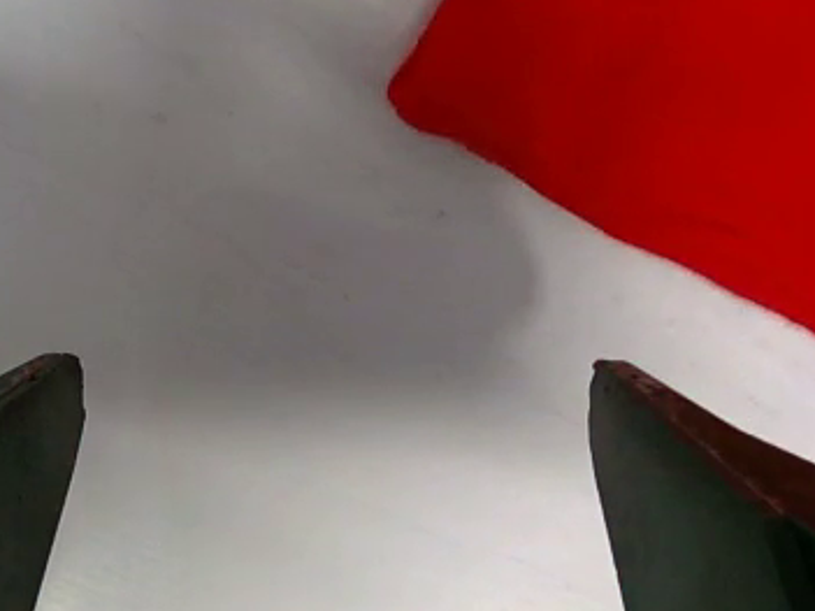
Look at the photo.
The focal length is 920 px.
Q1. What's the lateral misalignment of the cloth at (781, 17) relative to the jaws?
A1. right 69mm

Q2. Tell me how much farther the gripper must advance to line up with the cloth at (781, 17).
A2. 38mm

